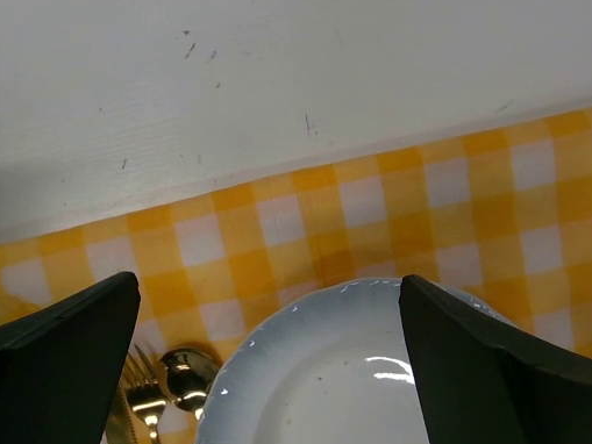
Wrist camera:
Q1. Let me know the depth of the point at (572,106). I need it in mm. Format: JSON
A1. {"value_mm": 284}

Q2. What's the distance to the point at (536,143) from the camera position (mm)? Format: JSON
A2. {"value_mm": 265}

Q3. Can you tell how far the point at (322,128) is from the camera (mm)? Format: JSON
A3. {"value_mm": 280}

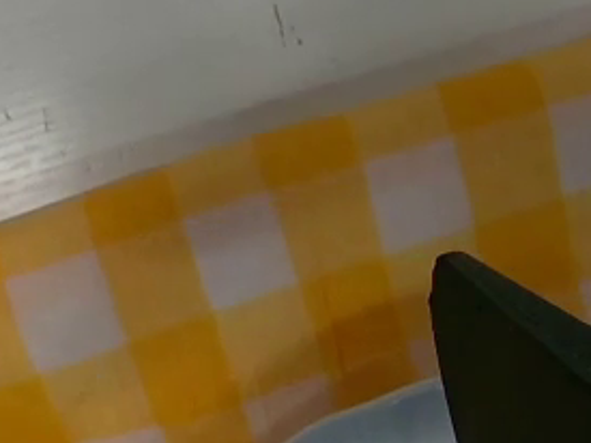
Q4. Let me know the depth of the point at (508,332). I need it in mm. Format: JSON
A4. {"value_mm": 112}

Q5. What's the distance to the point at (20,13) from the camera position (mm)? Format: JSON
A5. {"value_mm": 222}

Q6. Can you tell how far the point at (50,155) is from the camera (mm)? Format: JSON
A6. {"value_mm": 229}

